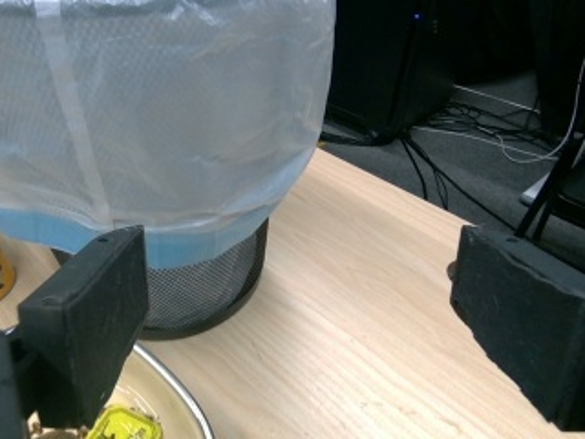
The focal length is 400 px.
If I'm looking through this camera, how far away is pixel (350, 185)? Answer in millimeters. 544
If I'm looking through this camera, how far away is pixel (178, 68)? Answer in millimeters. 173
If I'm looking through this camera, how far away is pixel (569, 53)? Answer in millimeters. 1822
